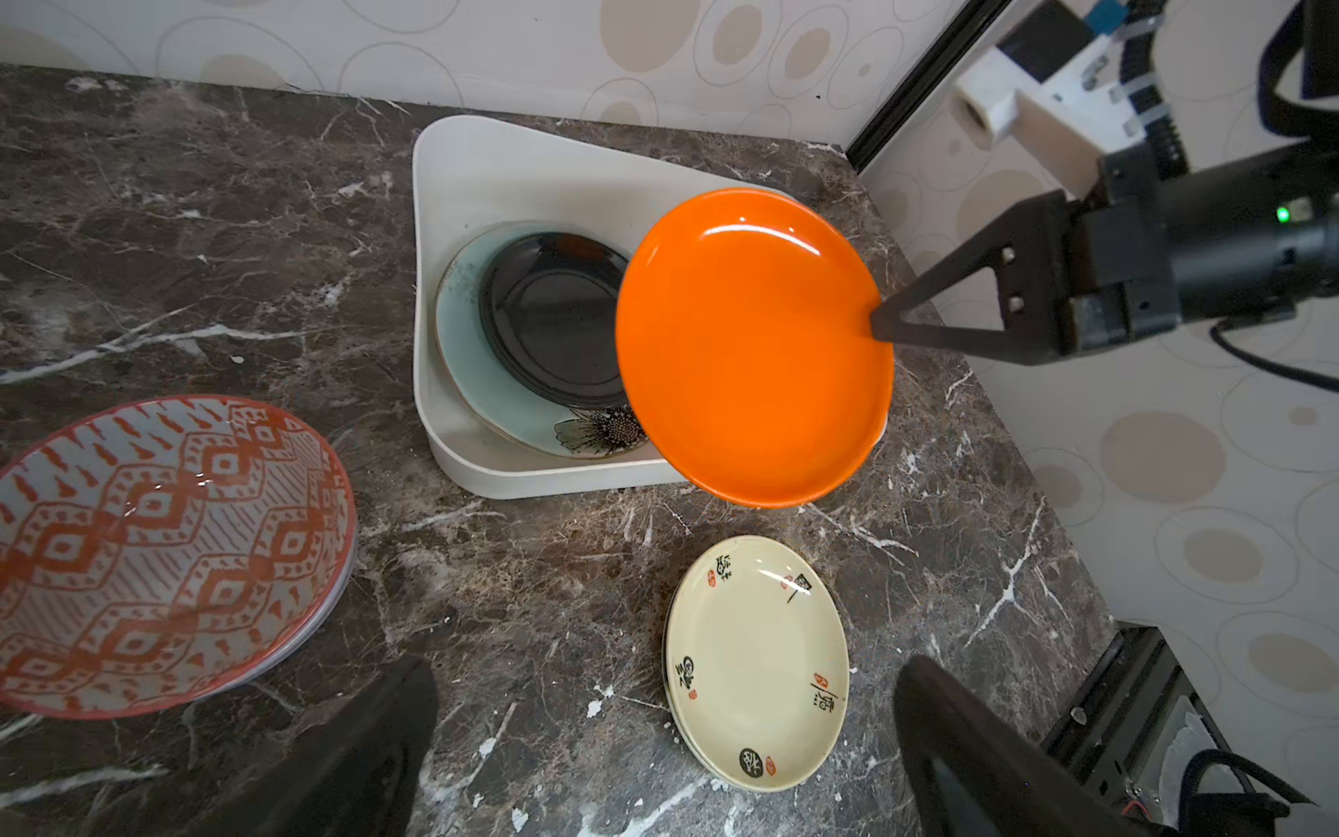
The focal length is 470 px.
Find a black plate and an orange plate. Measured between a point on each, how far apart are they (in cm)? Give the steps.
Black plate: pixel (555, 274), depth ≈ 38.2 cm
Orange plate: pixel (755, 367), depth ≈ 24.8 cm
Difference in the image plane ≈ 16.1 cm
Depth difference = 38.2 - 24.8 = 13.4 cm
Total distance = √(difference in the image plane² + depth difference²) = √(16.1² + 13.4²) = 20.9 cm
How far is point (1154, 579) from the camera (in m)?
0.571
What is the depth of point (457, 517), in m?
0.305
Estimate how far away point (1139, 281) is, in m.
0.170
